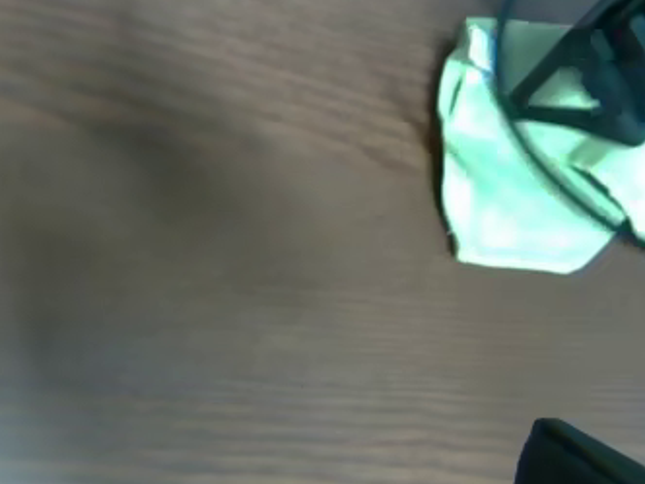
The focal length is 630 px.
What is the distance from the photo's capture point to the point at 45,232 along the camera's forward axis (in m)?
0.28

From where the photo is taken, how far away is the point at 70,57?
312 millimetres

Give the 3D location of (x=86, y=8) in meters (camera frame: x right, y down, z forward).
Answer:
(-0.128, -0.127, 0.323)

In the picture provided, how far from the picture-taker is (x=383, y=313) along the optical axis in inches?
14.21

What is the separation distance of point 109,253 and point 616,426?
1.059 ft

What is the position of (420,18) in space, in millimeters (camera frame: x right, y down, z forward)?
(64, -151, 437)

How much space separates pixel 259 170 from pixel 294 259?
0.174 ft

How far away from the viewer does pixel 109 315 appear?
289mm

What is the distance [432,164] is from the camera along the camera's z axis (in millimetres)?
407

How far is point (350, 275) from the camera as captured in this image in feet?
1.17

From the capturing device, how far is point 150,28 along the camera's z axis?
33.8cm

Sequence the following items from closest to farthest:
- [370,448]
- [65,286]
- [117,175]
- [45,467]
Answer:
[45,467] → [65,286] → [117,175] → [370,448]

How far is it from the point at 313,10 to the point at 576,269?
0.24 m

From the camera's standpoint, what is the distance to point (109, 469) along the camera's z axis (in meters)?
0.27

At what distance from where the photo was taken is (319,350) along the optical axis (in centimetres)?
33.6

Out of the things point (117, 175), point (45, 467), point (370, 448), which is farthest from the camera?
point (370, 448)

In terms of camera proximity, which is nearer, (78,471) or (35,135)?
(78,471)

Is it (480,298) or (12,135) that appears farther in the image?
(480,298)

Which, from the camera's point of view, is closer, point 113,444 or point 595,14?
point 113,444

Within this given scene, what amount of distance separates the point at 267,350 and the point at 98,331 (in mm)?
86

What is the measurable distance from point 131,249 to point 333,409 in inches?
5.17

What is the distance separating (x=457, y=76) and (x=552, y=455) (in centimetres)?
35.2

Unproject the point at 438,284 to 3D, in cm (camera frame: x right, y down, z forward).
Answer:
(6.5, 2.5, 38.4)
